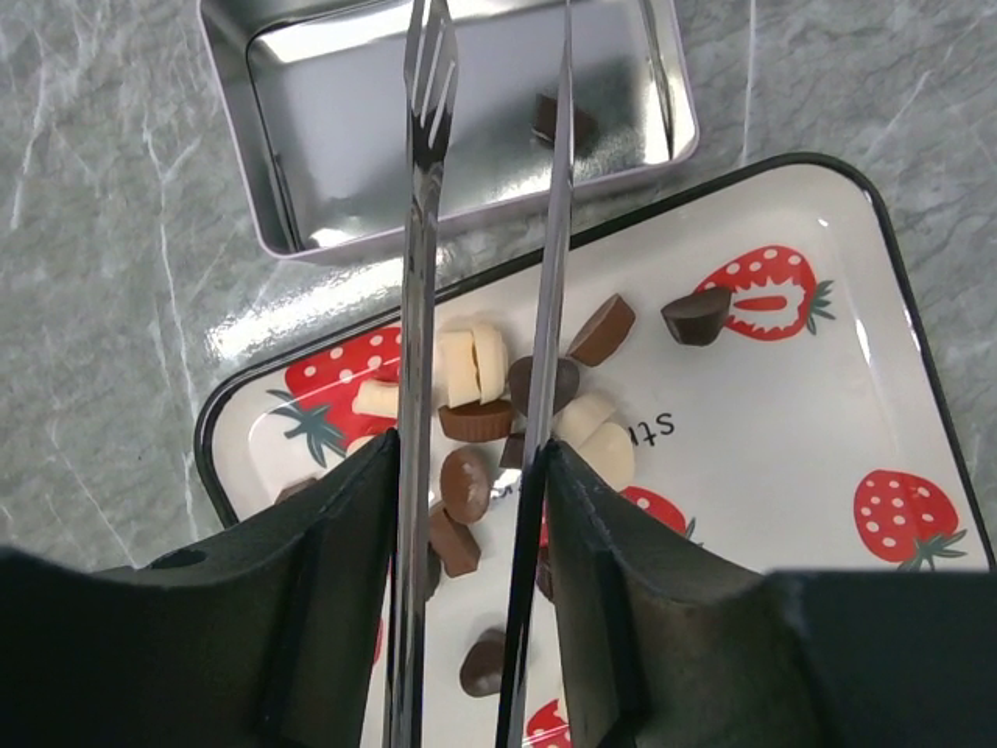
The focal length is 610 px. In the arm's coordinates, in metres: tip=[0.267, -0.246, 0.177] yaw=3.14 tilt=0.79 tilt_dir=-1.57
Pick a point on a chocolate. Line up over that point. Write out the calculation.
Chocolate: at (475, 362)
Where the gripper would land: (486, 389)
Gap right in the image ≈ -0.006 m
Gap up in the image ≈ 0.013 m
Image right, in the arm's axes = (cos(yaw), sin(yaw)) = (cos(3.14), sin(3.14)) = (-1.000, 0.002)
Image up, in the arm's axes = (-sin(yaw), cos(yaw)) = (-0.002, -1.000)
Move = gap right × image right + gap up × image up = -0.006 × (-1.000, 0.002) + 0.013 × (-0.002, -1.000) = (0.006, -0.013) m
New position = tip + move = (0.267, -0.246) + (0.006, -0.013) = (0.273, -0.259) m
Distance to move = √(0.006² + (-0.013)²) = 0.014 m
Lined up before the move (within 0.02 m)? 0.014 < 0.02, so yes
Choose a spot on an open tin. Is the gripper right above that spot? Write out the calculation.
Open tin: at (312, 141)
Where the gripper would land: (486, 389)
Gap right in the image ≈ -0.088 m
Gap up in the image ≈ 0.121 m
Image right, in the arm's axes = (cos(yaw), sin(yaw)) = (cos(3.14), sin(3.14)) = (-1.000, 0.002)
Image up, in the arm's axes = (-sin(yaw), cos(yaw)) = (-0.002, -1.000)
Move = gap right × image right + gap up × image up = -0.088 × (-1.000, 0.002) + 0.121 × (-0.002, -1.000) = (0.088, -0.121) m
New position = tip + move = (0.267, -0.246) + (0.088, -0.121) = (0.355, -0.367) m
Distance to move = √(0.088² + (-0.121)²) = 0.150 m
Lined up (within 0.02 m)? 0.150 ≥ 0.02, so no
